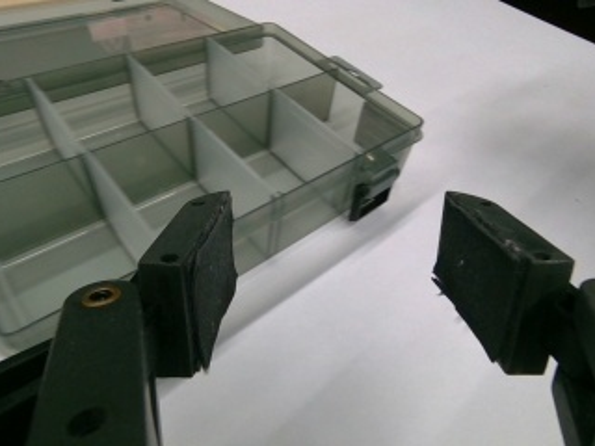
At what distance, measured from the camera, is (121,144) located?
0.172m

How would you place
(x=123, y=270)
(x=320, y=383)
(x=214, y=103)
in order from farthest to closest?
(x=214, y=103) → (x=123, y=270) → (x=320, y=383)

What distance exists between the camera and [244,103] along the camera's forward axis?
20.3 cm

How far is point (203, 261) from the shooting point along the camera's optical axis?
7.7 cm

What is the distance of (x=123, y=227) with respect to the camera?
0.551 feet

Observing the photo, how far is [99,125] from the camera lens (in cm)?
23.4

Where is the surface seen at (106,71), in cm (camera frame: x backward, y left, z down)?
(-21.2, 9.9, -7.9)

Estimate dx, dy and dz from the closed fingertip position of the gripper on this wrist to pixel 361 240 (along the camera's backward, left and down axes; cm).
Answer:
(-9.8, -2.4, 1.4)

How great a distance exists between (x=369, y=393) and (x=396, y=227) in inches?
3.55

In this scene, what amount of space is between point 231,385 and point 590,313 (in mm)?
122

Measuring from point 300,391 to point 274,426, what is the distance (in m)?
0.016

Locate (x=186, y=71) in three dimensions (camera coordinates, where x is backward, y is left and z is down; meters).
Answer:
(-0.245, 0.066, -0.091)

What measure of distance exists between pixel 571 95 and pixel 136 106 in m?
0.353

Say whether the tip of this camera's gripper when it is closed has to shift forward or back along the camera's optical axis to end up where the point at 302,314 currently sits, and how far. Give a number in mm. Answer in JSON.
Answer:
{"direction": "forward", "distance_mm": 67}

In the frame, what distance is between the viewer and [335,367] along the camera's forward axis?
0.161 metres

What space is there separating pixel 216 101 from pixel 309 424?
198 millimetres

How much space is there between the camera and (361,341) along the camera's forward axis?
0.554ft

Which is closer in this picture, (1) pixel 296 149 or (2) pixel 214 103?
(1) pixel 296 149

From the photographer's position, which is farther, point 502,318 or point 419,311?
point 419,311

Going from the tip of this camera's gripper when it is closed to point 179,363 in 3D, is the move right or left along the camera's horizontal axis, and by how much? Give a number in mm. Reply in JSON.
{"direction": "left", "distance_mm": 30}

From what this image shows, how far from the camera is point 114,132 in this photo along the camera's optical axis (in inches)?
9.28

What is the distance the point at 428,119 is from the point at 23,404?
0.283 metres

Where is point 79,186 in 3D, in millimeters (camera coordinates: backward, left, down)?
(-171, 91, -15)

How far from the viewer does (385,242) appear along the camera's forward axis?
0.677 feet

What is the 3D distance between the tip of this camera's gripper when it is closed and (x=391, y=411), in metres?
0.092

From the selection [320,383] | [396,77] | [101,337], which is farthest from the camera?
[396,77]

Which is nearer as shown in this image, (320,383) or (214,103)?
(320,383)
